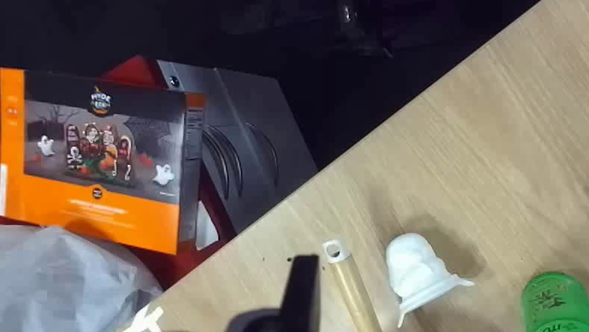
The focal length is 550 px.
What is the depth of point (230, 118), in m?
1.082
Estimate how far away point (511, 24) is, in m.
0.555
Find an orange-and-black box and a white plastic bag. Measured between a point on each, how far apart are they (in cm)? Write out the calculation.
Orange-and-black box: pixel (99, 169), depth ≈ 87.6 cm
White plastic bag: pixel (22, 291), depth ≈ 80.1 cm
Offset in the image plane ≈ 19.8 cm
Depth offset = 87.6 - 80.1 = 7.5 cm
Total distance = sqrt(offset in the image plane^2 + depth offset^2) = sqrt(19.8^2 + 7.5^2) = 21.2 cm
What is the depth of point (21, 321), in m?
0.790
